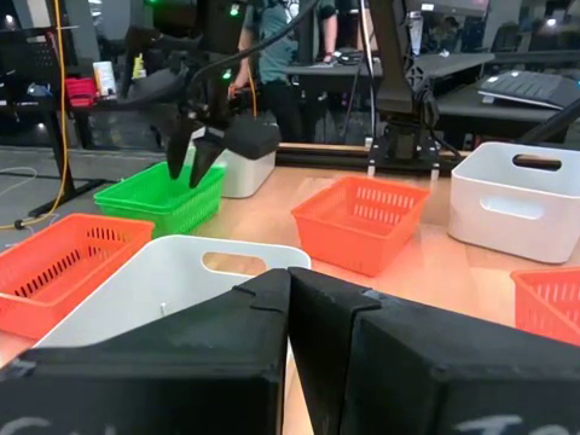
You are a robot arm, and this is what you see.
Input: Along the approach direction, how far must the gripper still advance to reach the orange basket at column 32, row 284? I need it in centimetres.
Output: 24.3 centimetres
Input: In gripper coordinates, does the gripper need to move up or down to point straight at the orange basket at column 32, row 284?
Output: down
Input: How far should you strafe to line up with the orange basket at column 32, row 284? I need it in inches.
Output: 9.0 inches left
